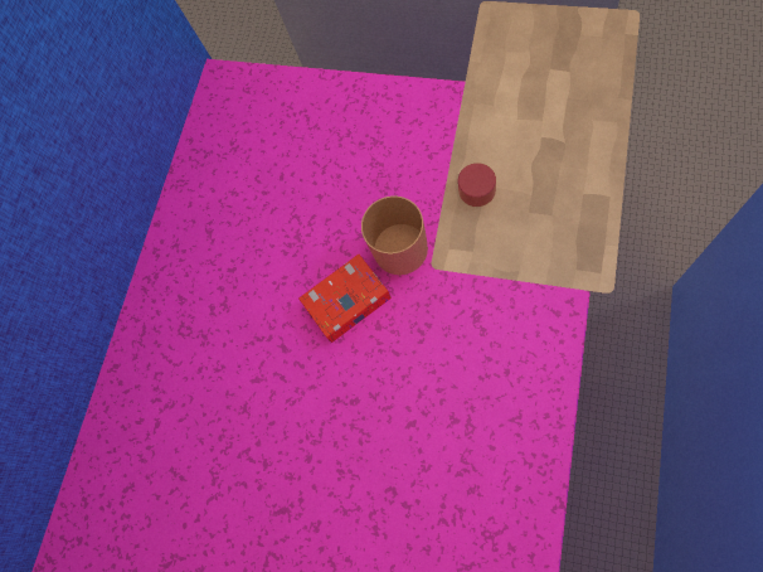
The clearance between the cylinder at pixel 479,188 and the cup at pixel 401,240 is 8 cm.
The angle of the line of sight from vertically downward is 20°.
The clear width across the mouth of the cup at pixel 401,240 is 8 cm.
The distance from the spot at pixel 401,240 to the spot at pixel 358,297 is 12 cm.
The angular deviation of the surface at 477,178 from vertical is 90°.
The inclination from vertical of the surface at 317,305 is 90°.
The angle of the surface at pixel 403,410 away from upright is 90°.
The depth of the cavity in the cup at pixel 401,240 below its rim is 9 cm.
